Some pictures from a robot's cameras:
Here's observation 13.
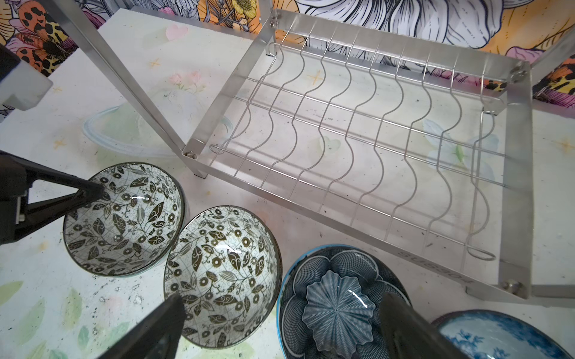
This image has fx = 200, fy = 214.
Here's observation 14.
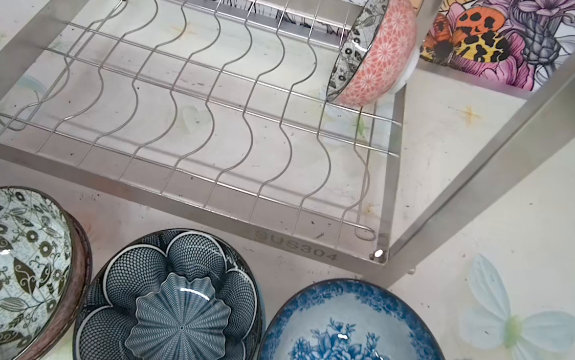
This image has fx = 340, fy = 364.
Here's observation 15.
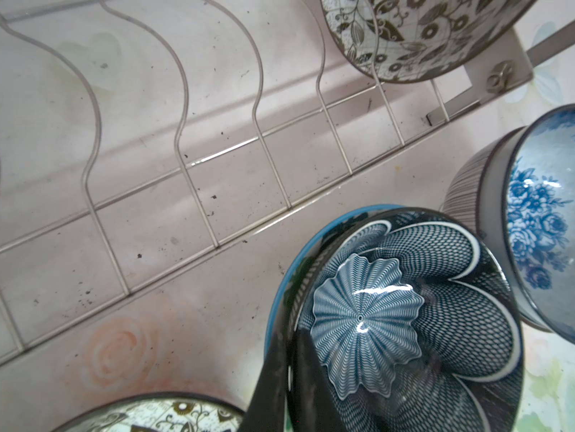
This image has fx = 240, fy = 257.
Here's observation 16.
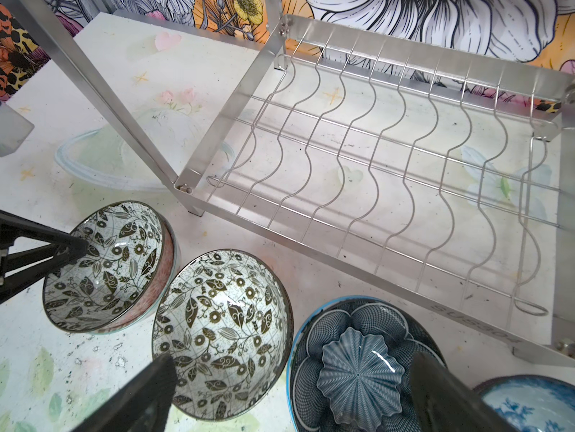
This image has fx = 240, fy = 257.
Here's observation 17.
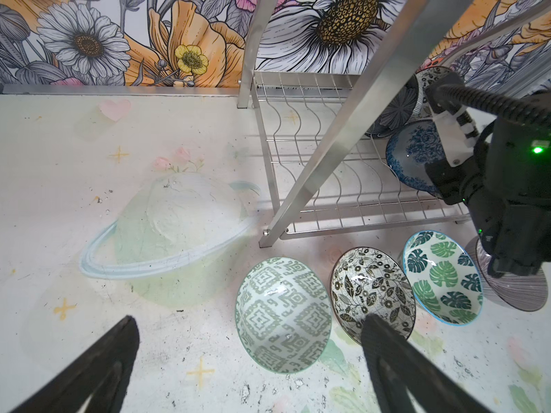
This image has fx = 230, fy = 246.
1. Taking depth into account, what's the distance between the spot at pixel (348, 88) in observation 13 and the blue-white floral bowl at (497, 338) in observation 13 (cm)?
34.4 centimeters
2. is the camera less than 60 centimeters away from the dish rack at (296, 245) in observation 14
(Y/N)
Y
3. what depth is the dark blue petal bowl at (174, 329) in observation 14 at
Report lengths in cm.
25.6 centimeters
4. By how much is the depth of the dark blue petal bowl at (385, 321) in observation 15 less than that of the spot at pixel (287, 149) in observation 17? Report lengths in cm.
29.8 centimeters
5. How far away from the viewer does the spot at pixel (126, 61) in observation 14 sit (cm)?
41.0 centimeters
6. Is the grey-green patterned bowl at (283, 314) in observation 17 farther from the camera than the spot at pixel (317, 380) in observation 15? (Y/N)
Y
